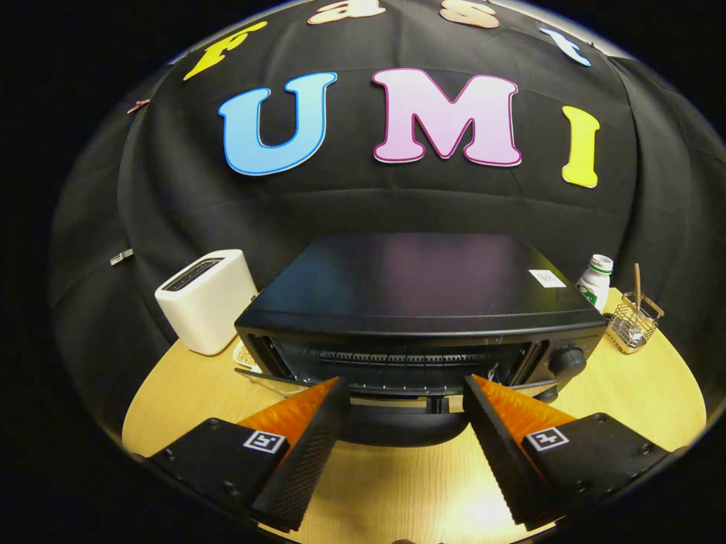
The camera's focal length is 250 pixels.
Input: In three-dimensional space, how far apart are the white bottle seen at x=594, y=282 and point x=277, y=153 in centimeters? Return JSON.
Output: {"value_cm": 70.7}
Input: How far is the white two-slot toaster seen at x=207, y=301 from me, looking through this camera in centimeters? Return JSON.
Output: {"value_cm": 38.8}
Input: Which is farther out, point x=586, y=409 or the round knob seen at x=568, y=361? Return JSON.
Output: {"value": "point x=586, y=409"}
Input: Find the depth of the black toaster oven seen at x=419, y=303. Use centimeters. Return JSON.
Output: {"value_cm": 19.0}
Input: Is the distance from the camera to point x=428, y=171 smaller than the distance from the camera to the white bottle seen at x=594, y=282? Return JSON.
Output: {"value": false}
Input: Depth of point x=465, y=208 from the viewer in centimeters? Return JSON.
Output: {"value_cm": 54.4}
